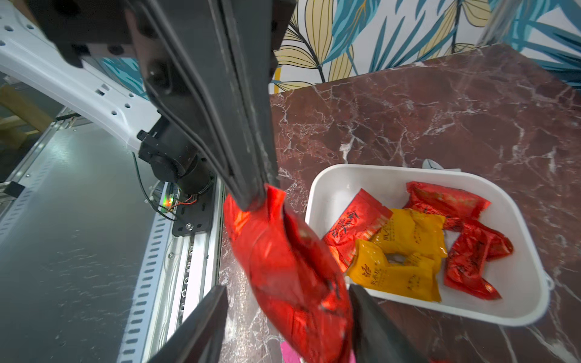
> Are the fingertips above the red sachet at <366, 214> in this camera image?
No.
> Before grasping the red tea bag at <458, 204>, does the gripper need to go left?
no
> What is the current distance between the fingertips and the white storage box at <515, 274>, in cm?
Around 29 centimetres, I'd say.
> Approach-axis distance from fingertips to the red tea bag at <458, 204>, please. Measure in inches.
Around 7 inches forward.
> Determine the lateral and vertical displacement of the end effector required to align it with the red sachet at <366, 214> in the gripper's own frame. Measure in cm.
It's 11 centimetres right and 8 centimetres down in the gripper's frame.
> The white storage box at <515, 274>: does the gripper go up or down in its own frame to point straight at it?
Go down.
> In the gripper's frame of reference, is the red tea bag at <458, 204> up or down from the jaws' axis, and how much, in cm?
It's 6 centimetres down in the gripper's frame.
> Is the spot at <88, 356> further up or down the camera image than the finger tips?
In the camera image, the spot at <88, 356> appears further down.
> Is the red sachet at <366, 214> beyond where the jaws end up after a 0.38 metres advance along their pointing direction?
no
